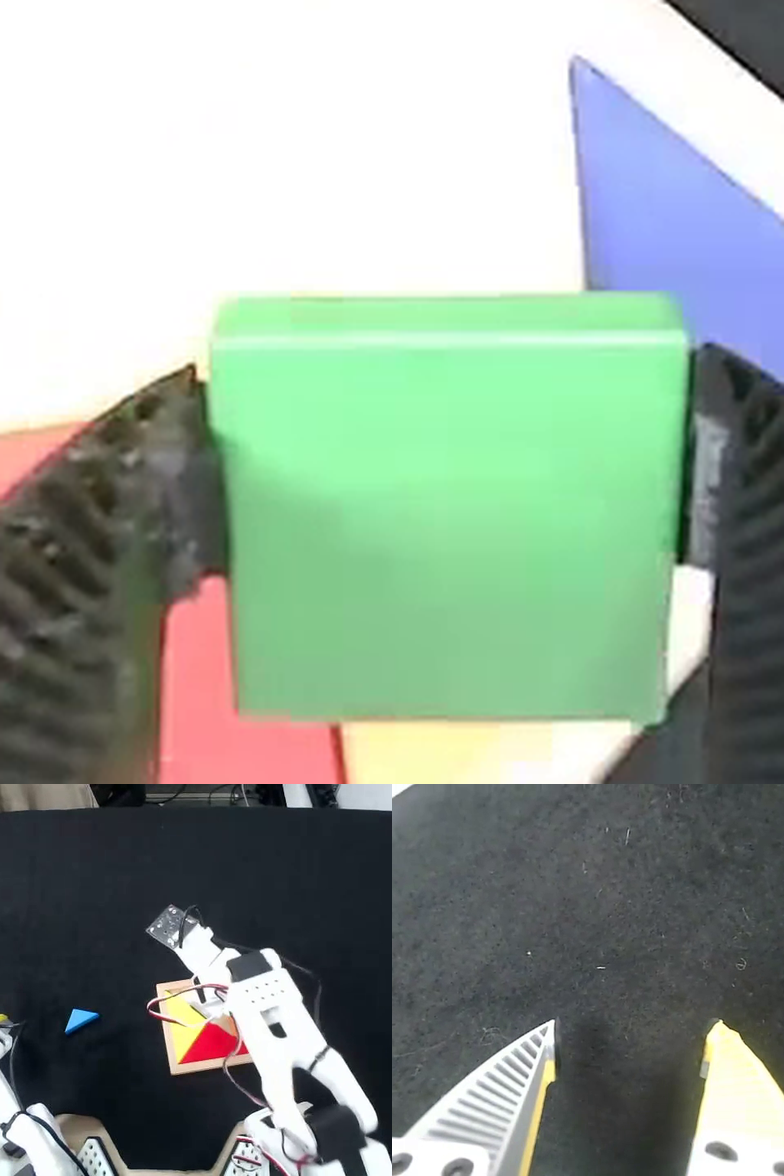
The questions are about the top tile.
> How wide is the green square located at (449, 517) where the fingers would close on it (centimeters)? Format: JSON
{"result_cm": 4.0}
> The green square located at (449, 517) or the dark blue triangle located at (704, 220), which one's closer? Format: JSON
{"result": "green square"}
